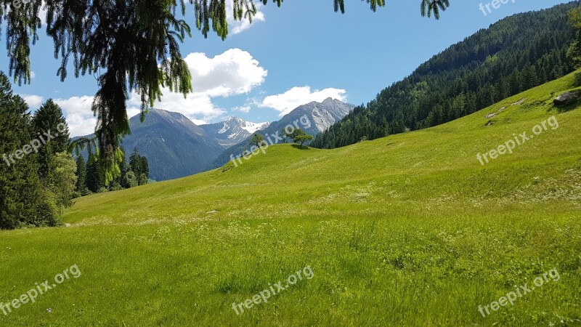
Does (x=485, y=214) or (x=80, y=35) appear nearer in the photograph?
(x=80, y=35)

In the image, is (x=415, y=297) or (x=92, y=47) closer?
(x=92, y=47)

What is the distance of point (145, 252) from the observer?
16.5m

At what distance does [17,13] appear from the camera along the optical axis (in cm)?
712

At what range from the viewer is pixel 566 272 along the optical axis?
10.4 meters

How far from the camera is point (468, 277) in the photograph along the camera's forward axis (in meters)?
11.0

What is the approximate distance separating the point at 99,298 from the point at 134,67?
8609 millimetres

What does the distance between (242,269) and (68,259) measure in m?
9.92

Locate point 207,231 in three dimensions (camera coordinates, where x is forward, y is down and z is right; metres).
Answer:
(20.92, 4.63, -5.67)

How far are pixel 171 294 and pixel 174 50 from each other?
836cm

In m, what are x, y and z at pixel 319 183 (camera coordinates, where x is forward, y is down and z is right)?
(54.88, 3.57, 5.26)

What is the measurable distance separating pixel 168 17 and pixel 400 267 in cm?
1188

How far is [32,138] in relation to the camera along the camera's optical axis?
5669 cm

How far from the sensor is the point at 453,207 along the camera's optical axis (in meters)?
24.9

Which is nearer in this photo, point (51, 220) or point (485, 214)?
point (485, 214)

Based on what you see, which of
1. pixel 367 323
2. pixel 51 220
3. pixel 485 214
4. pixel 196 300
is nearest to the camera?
pixel 367 323

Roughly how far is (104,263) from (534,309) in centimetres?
1706

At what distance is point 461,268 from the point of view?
38.4 ft

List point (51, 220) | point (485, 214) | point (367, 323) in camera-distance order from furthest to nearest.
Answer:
point (51, 220)
point (485, 214)
point (367, 323)

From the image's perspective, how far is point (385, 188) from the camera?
128 ft

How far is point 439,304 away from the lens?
9109 millimetres

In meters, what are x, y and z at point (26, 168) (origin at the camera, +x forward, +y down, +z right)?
(46.50, 0.83, -40.02)

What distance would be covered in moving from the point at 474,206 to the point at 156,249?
77.5 feet
